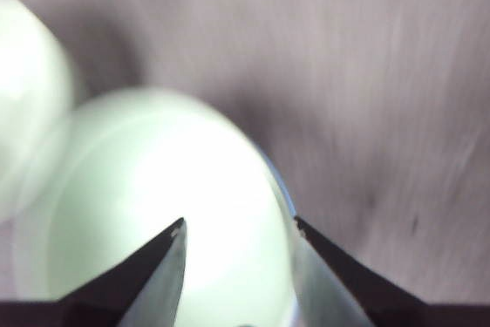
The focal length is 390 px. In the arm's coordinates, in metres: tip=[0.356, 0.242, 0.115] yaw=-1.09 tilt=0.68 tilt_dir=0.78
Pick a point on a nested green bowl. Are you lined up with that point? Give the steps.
Nested green bowl: pixel (155, 196)
Where the gripper would land if lowered vertically: (272, 239)
Gap right in the image: about -0.069 m
Gap up in the image: about 0.025 m
Image right, in the arm's axes = (cos(yaw), sin(yaw)) = (cos(-1.09), sin(-1.09)) = (0.462, -0.887)
Image up, in the arm's axes = (-sin(yaw), cos(yaw)) = (0.887, 0.462)
Move = gap right * image right + gap up * image up = -0.069 * (0.462, -0.887) + 0.025 * (0.887, 0.462) = (-0.010, 0.073) m
New position = tip + move = (0.356, 0.242) + (-0.010, 0.073) = (0.346, 0.315) m
Length of the move = sqrt((-0.010)^2 + 0.073^2) = 0.074 m
Lined up (within 0.02 m)? 0.074 >= 0.02, so no
